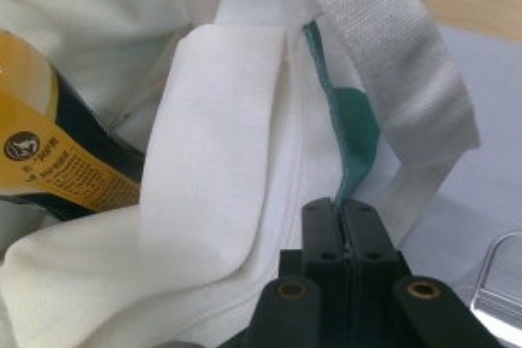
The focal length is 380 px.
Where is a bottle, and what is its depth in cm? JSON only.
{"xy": [28, 149], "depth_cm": 13.2}
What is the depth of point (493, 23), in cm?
27.9
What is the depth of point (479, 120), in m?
0.230
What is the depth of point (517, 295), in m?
0.188
